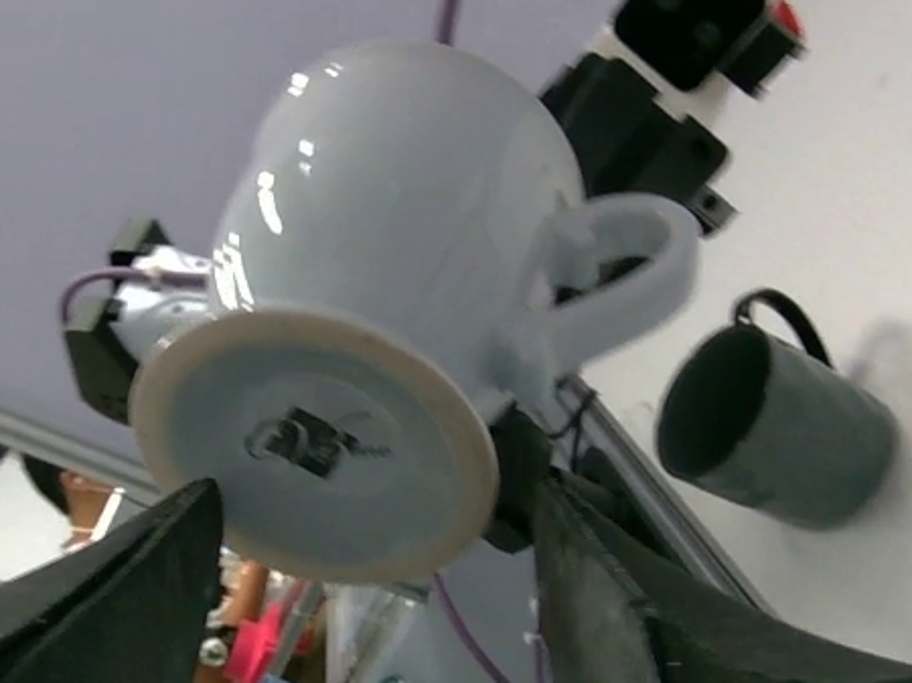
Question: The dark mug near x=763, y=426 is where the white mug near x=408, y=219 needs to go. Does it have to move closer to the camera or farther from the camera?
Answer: farther

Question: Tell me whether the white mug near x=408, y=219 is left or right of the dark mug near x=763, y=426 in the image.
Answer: left

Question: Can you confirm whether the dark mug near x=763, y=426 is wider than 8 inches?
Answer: nope

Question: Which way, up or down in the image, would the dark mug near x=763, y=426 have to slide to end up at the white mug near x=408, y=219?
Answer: up

